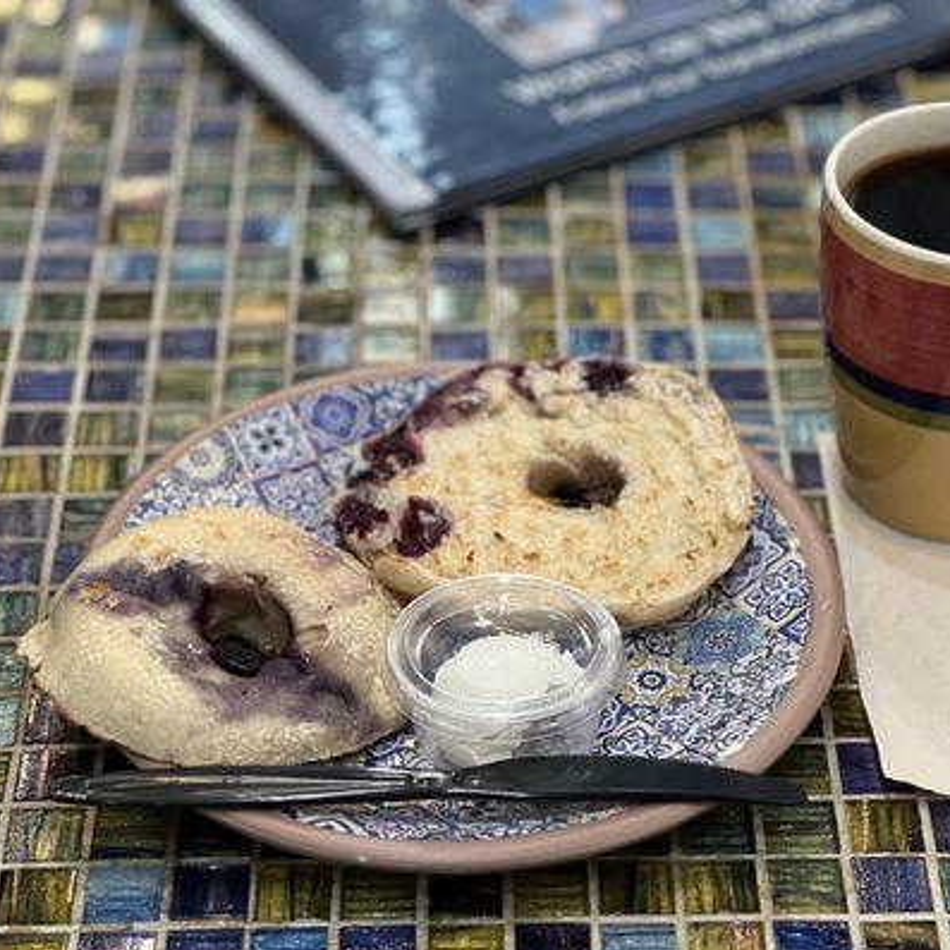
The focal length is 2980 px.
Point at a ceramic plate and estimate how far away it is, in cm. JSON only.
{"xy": [656, 704], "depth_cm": 73.1}
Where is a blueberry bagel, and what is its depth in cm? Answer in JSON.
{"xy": [556, 484], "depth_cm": 78.8}
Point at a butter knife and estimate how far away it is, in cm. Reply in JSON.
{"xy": [439, 786], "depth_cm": 69.3}
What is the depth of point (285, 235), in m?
0.938
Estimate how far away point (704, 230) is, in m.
0.945
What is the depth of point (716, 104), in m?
0.984
